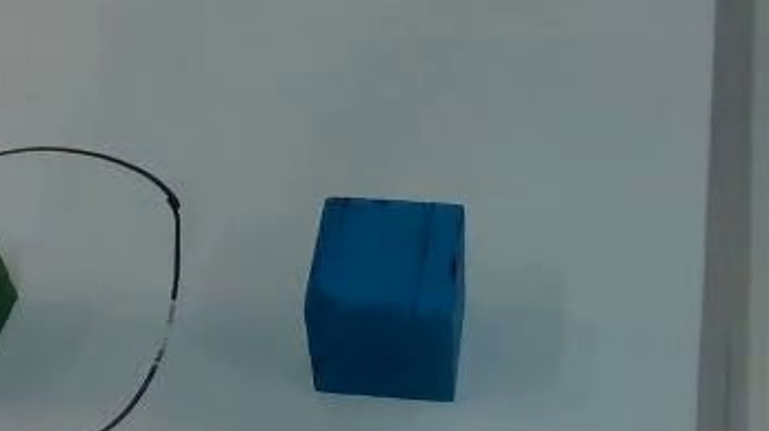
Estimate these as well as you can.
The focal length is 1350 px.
> distance from camera to the blue cube? Round it.
43 cm
> Quick check: width of the blue cube? Round it.
5 cm
